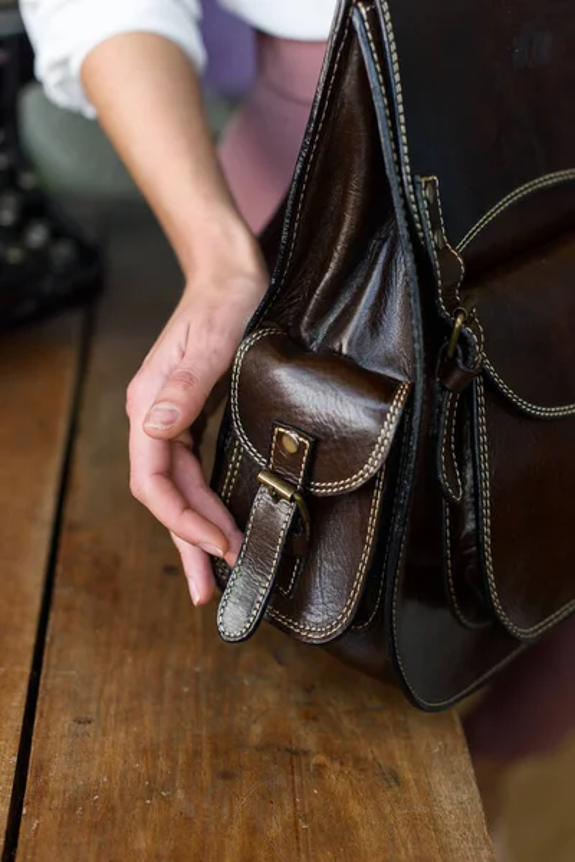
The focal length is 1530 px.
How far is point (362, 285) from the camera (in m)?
0.66
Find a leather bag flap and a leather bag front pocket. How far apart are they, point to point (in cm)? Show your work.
Leather bag flap: pixel (315, 408), depth ≈ 64.4 cm
Leather bag front pocket: pixel (321, 464), depth ≈ 64.7 cm
Gap across the image ≈ 2.4 cm
Depth gap = 64.7 - 64.4 = 0.3 cm
Total distance = √(gap across the image² + depth gap²) = √(2.4² + 0.3²) = 2.4 cm
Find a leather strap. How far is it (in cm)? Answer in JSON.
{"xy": [266, 535], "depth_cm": 66.1}
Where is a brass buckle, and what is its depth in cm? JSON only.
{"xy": [286, 494], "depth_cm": 65.3}
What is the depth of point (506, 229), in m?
0.69
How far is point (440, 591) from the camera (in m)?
0.70
